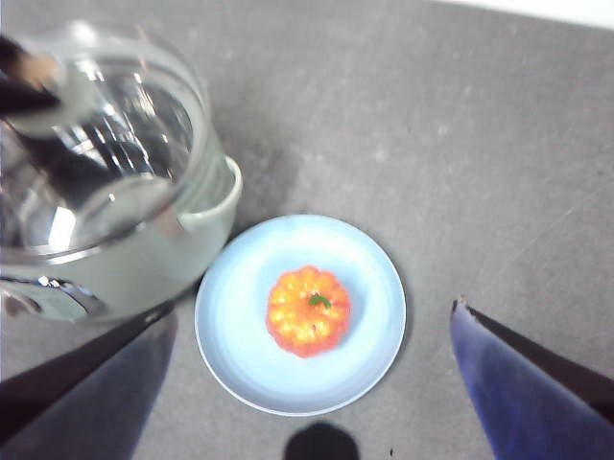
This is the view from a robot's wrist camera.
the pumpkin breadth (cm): 7.6
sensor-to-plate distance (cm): 43.6
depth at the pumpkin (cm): 37.2
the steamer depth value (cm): 35.3
